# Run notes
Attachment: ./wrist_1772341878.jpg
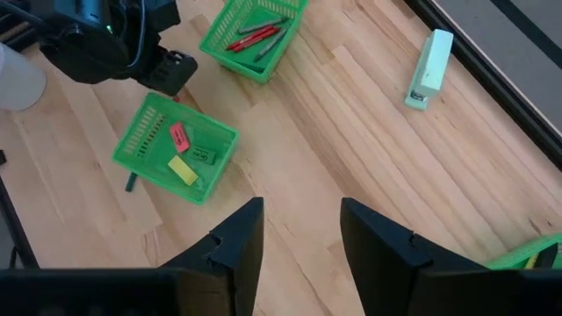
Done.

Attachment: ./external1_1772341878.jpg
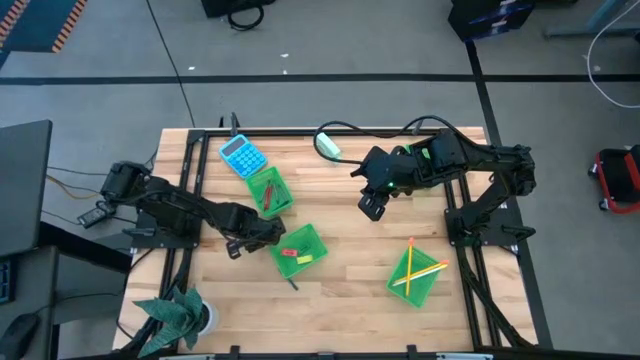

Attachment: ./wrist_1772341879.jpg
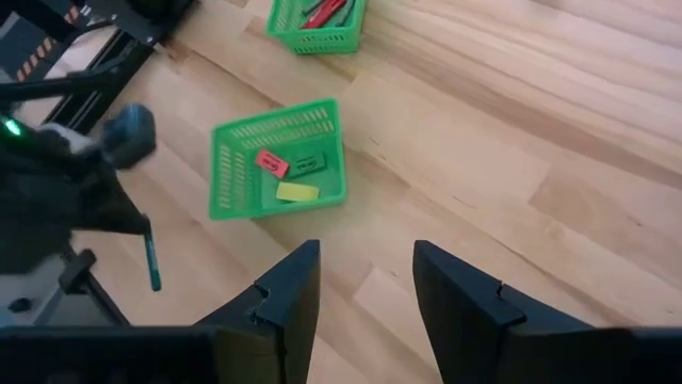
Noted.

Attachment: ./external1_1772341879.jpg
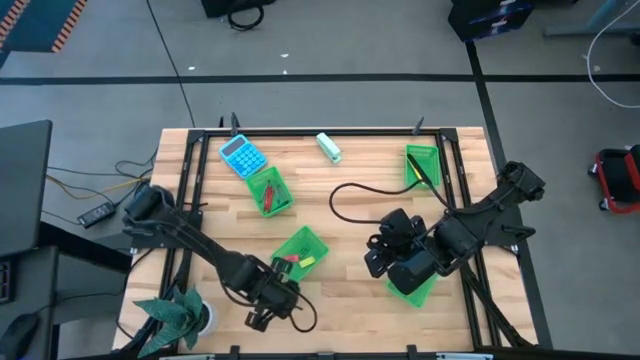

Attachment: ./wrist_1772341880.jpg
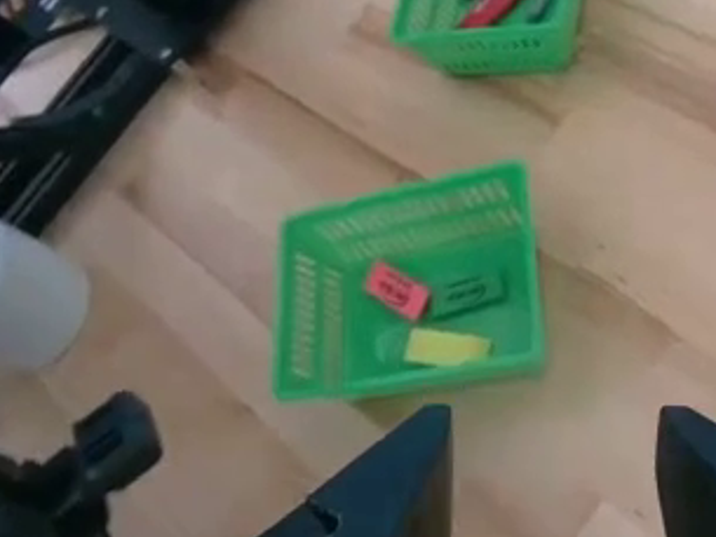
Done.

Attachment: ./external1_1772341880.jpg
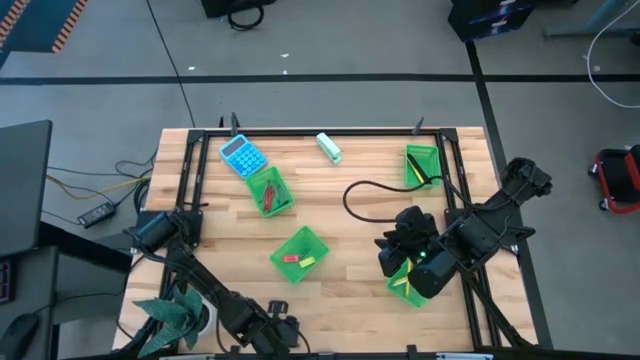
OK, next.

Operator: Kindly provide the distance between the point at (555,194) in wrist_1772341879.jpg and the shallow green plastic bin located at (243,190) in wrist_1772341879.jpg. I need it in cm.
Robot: Best guess: 33.9 centimeters.
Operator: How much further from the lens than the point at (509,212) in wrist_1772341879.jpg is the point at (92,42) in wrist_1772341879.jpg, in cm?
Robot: Around 26.2 centimeters, I think.
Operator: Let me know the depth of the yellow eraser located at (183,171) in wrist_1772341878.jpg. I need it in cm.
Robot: It's 43.6 centimeters away.
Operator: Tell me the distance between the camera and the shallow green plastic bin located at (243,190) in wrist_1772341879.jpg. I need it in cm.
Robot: It's about 42.4 centimeters away.
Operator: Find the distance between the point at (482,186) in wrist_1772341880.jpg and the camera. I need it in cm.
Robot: I'd say 41.9 centimeters.
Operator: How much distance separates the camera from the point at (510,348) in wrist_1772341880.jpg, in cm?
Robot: It's 42.1 centimeters away.
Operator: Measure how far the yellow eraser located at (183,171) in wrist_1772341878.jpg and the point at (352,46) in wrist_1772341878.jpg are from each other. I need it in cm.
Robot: Roughly 34.0 centimeters in a straight line.
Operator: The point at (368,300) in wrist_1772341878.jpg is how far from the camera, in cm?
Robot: The point at (368,300) in wrist_1772341878.jpg sits about 8.2 centimeters away.
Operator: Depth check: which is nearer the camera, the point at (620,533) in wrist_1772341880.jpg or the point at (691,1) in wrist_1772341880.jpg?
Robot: I'd say the point at (620,533) in wrist_1772341880.jpg.
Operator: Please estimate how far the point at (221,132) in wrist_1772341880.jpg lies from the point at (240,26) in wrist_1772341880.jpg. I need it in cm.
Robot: ~10.1 centimeters
